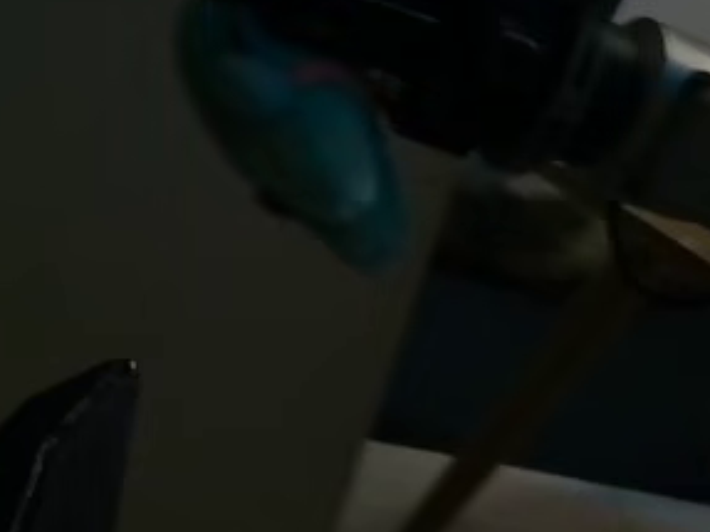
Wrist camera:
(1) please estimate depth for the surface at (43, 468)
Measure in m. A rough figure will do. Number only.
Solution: 0.08
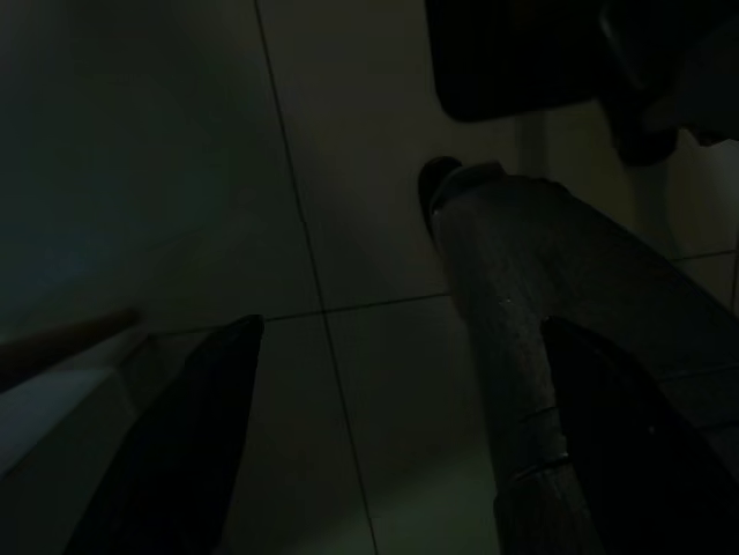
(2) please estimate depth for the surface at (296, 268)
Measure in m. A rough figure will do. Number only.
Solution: 0.62
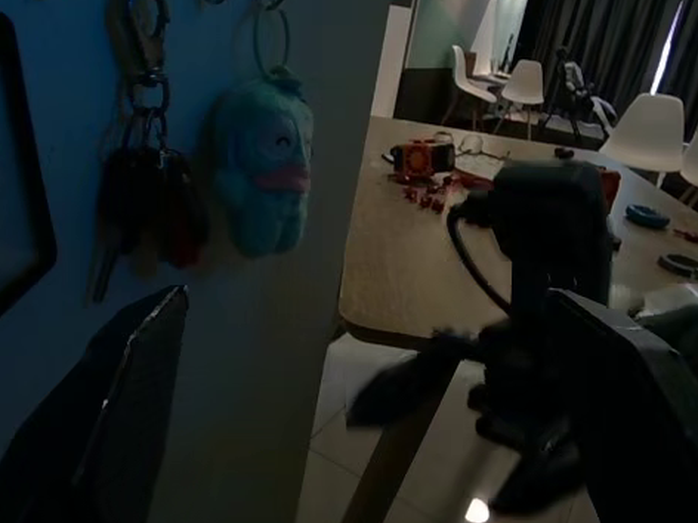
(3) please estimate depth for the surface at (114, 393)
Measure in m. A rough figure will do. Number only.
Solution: 0.07
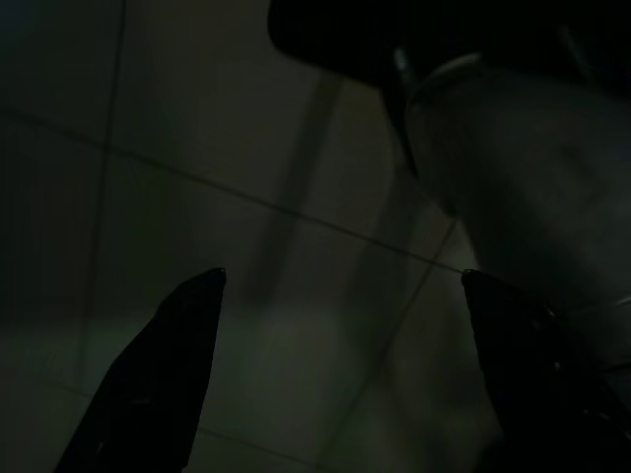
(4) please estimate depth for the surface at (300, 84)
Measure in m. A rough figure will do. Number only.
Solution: 0.53
